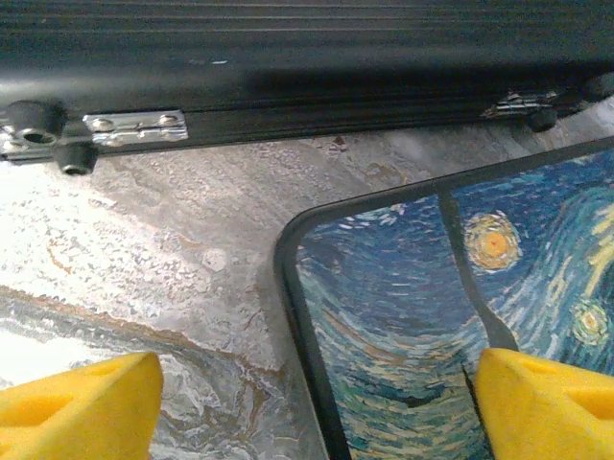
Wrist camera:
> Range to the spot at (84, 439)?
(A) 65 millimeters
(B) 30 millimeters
A
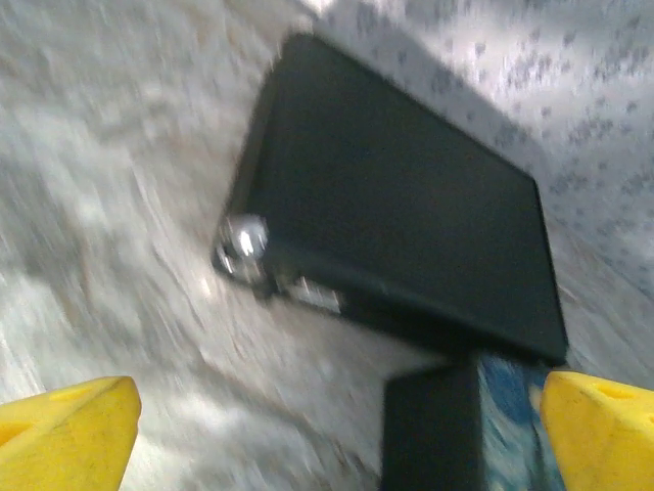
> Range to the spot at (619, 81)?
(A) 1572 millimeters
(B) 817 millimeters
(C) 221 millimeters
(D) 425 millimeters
D
